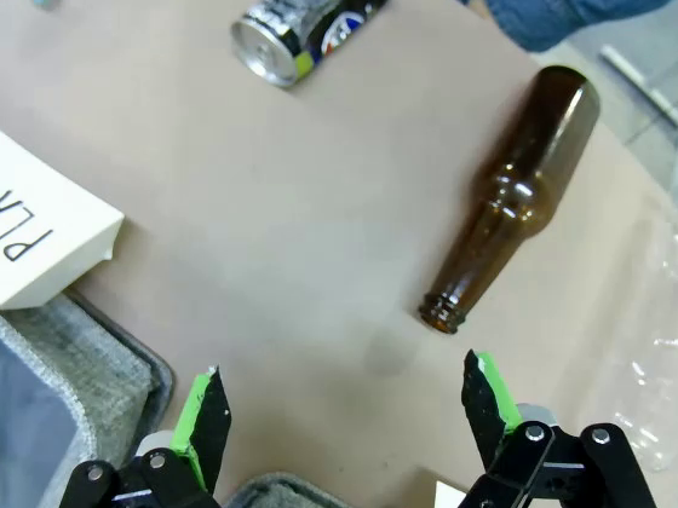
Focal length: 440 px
<question>Need depth of point 504,166 from the camera. Give it in centimeters. Just the number.</question>
<answer>23.8</answer>
<question>Distance of point 356,220 from camera < 10 centimetres? Yes or no?</question>
<answer>No</answer>
<question>Camera-to-point 51,192 range in centimeters? Just the number.</question>
<answer>19.4</answer>
<question>Find the distance between point 397,257 and point 356,220. Give it in centimeters. Just the number.</question>
<answer>3.3</answer>
<question>please estimate depth for point 467,202
Give it in centimeters. Just the number.</question>
<answer>27.4</answer>
